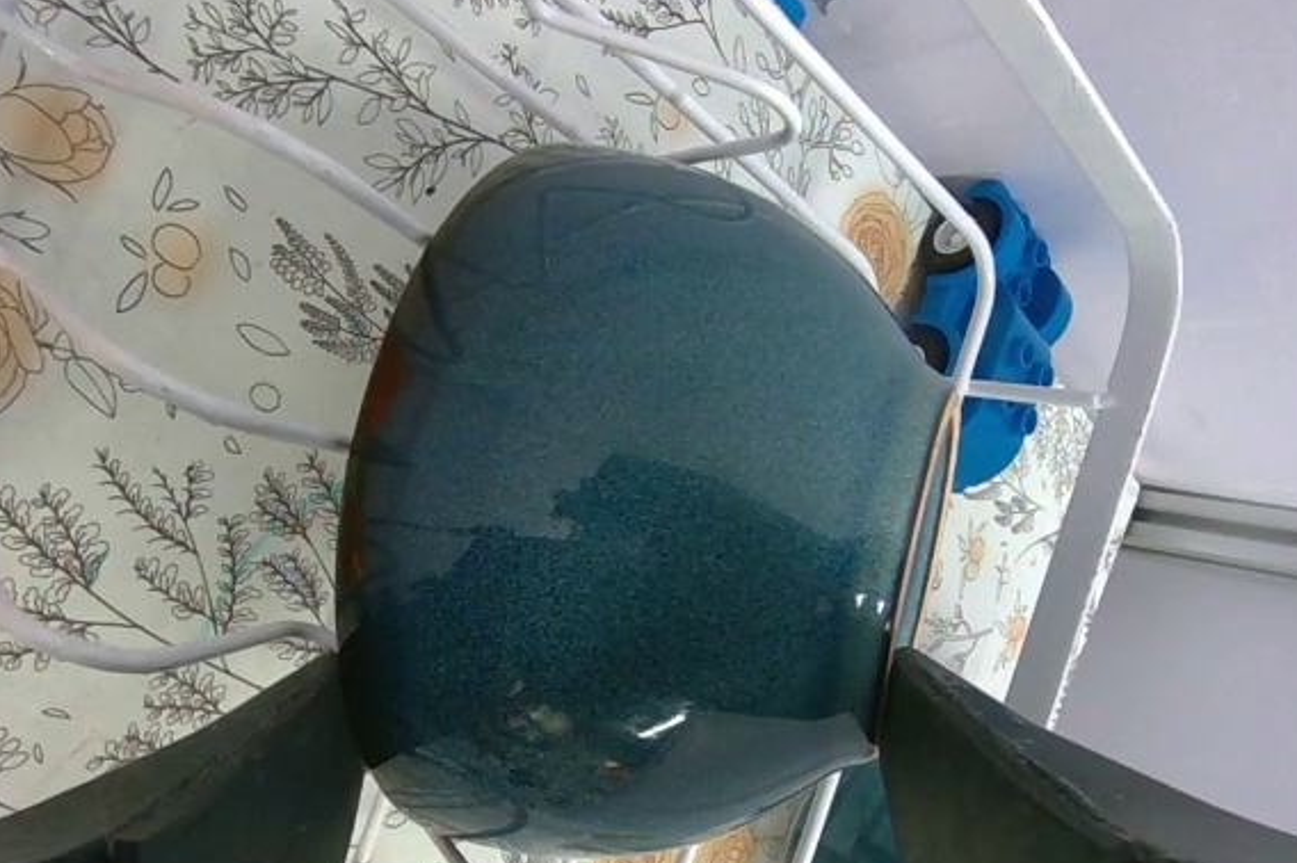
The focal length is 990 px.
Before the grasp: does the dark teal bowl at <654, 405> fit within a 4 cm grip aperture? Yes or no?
No
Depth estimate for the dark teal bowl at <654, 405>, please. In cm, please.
About 11.9 cm from the camera.
